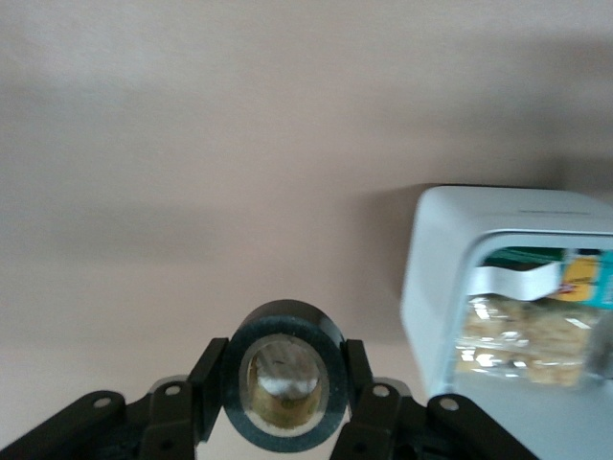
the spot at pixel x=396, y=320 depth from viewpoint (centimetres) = 37.6
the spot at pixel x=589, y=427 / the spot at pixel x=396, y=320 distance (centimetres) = 16.7
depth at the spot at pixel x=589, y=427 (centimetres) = 26.8
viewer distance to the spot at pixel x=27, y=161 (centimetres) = 31.1
